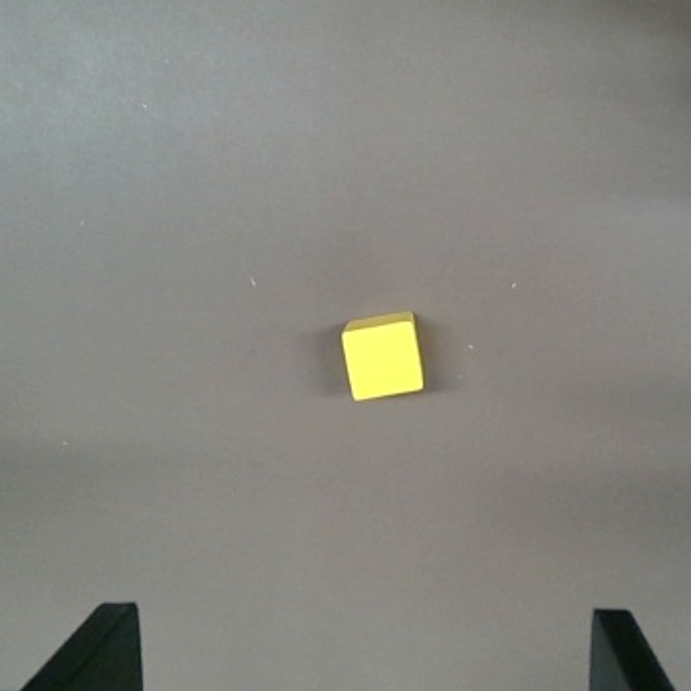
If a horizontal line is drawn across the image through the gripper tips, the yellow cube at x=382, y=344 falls above it.
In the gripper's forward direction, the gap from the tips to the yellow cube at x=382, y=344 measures 37 centimeters.
